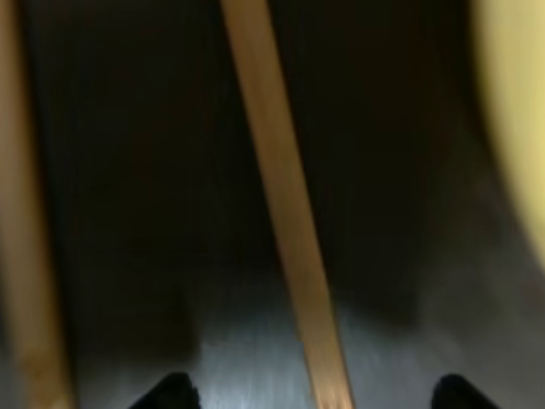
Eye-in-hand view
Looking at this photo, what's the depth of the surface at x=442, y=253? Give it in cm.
Approximately 10.3 cm.

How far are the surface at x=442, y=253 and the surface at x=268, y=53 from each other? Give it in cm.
Approximately 5.1 cm.

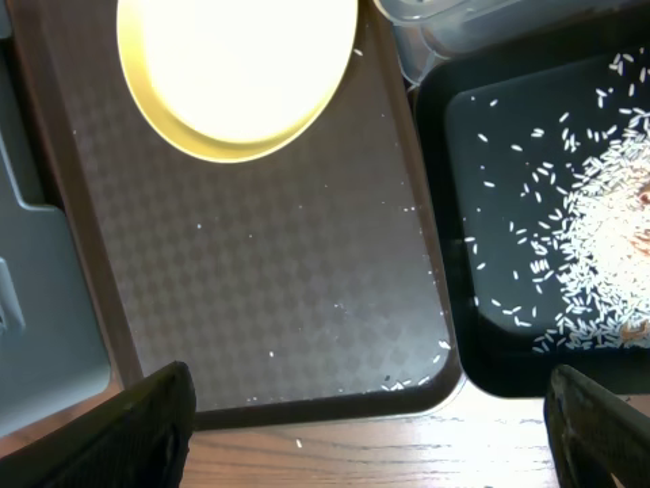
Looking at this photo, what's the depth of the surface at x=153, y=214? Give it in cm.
Approximately 36.8 cm.

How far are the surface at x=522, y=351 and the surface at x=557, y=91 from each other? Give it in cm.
Approximately 15.6 cm.

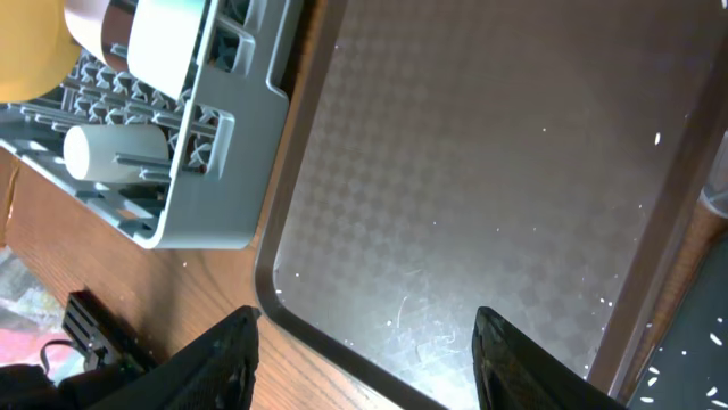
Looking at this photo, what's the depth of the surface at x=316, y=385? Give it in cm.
Approximately 34.3 cm.

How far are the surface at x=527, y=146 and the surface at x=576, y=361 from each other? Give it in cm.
Approximately 14.5 cm.

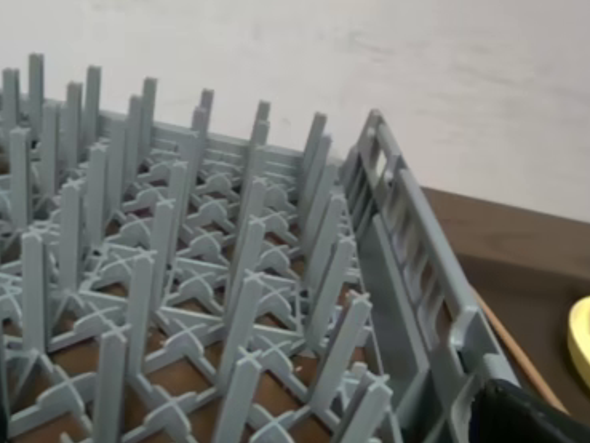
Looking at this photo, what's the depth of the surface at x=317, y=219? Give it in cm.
Approximately 41.8 cm.

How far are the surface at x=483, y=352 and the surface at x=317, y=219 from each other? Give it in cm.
Approximately 19.5 cm.

